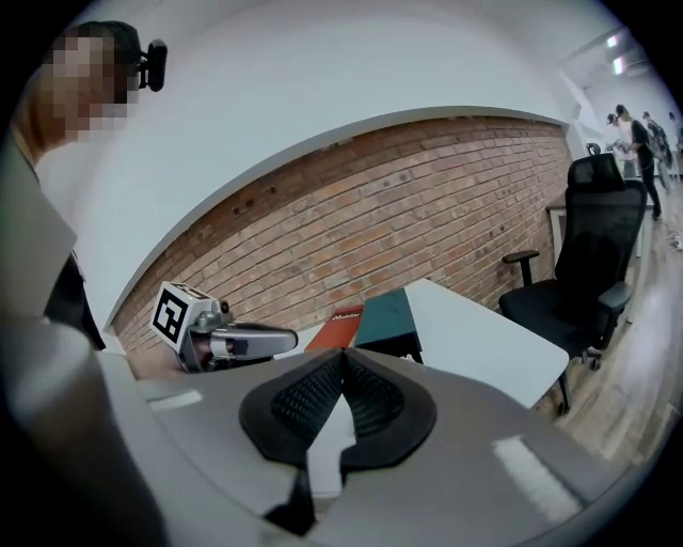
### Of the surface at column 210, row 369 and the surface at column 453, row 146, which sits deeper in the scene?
the surface at column 453, row 146

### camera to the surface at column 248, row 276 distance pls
approx. 67.2 cm

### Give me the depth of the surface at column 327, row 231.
approx. 65.3 cm

